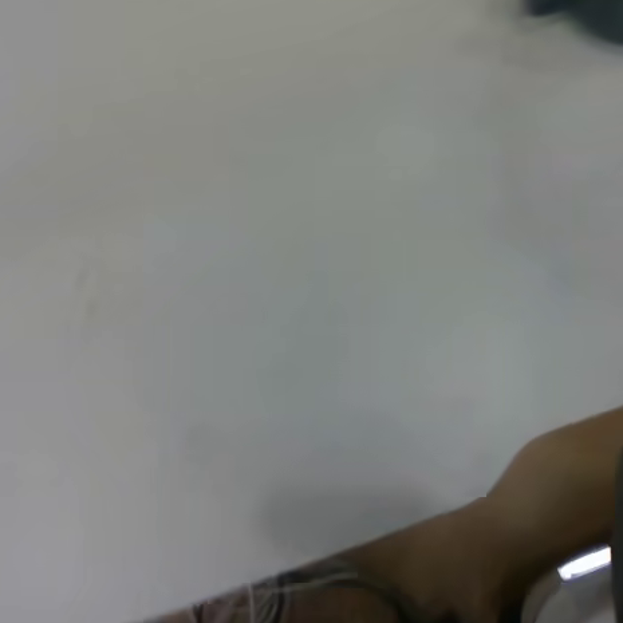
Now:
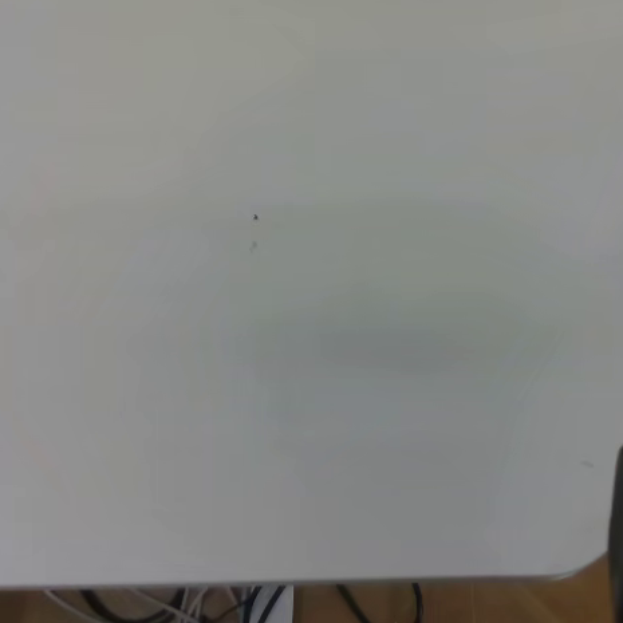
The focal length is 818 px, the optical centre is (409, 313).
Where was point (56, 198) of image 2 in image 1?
out of view
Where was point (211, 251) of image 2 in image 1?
[64, 306]
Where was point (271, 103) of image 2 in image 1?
[61, 123]
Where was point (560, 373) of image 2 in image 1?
[429, 323]
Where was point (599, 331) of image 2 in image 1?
[453, 271]
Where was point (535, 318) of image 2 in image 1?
[392, 276]
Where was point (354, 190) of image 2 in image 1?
[181, 197]
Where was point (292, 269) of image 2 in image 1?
[151, 300]
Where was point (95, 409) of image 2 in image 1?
[20, 496]
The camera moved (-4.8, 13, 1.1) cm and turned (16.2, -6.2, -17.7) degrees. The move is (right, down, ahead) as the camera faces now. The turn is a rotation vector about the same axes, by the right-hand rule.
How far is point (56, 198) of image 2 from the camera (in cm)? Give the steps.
Match in image 1: out of view, so can't triangulate
Depth ~ 56.1 cm
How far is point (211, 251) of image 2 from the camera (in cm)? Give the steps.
Match in image 1: (64, 306)
Lens distortion: small
Without the rotation = (64, 306) rotated by (-16.2, 6.2, 17.7) degrees = (140, 444)
Disparity in y = 444 - 251 = 193 px
Pixels from centre = 444 - 313 = 131 px
Depth = (focal length * move down - pixels from centre * move ahead) / disparity = (818 * 13 - 131 * 1.1) / 193 = (10634 - 144.1) / 193 = 10489.9 / 193 = 54.4 cm
